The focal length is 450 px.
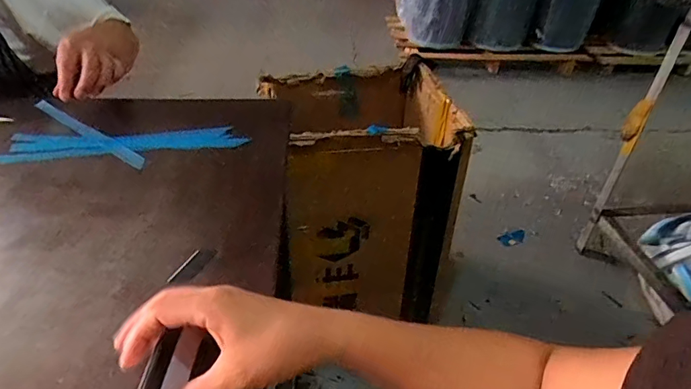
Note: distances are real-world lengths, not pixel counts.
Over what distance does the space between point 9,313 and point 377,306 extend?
92.9cm

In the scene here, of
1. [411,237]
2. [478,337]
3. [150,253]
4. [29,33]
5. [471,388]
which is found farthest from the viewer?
[411,237]

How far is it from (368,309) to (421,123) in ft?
1.732

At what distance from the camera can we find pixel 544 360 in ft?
1.100

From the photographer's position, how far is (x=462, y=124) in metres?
1.001

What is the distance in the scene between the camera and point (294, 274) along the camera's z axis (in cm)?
108.7

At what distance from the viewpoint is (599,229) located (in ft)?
5.214

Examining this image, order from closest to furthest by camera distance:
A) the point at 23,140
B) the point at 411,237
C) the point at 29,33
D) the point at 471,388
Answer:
the point at 471,388
the point at 23,140
the point at 29,33
the point at 411,237

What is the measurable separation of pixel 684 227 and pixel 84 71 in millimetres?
1748

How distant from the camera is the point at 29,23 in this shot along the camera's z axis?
78.1 cm

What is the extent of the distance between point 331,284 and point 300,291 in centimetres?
7.9

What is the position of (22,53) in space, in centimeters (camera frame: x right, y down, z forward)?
(-57.4, -25.0, 79.9)

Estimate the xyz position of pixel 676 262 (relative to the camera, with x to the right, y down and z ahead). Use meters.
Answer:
(1.005, 0.207, 1.363)

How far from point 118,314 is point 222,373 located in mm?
144

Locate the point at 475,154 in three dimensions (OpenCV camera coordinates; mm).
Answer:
(654, -201, 2259)

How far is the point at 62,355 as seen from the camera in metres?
0.349

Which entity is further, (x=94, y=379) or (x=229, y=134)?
(x=229, y=134)

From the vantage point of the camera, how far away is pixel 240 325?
0.971 feet

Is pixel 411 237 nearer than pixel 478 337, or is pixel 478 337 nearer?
pixel 478 337

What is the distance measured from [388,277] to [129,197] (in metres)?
0.785

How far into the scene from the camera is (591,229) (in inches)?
62.78

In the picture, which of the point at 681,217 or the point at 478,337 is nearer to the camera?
the point at 478,337

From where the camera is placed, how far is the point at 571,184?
194.2 cm
